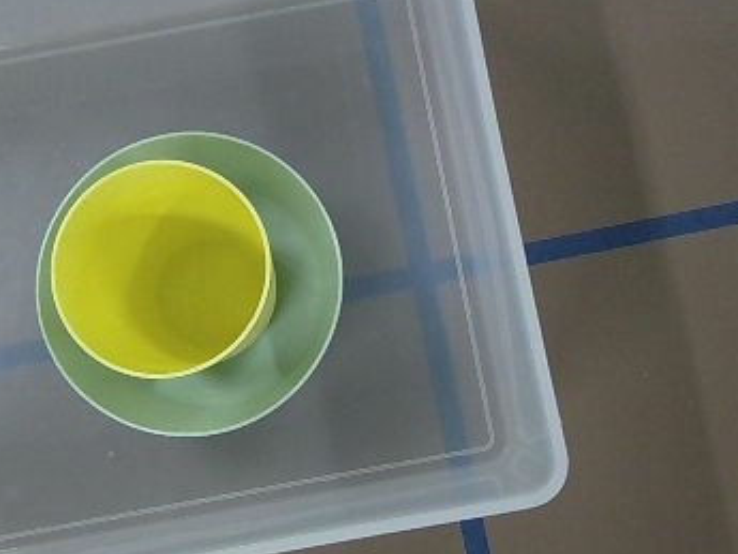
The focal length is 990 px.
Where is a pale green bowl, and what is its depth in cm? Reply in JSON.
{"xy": [236, 392], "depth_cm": 41.3}
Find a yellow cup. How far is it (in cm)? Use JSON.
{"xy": [161, 259], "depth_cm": 41.8}
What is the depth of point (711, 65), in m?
0.436
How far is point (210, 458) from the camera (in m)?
0.420
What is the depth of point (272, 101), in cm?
43.8
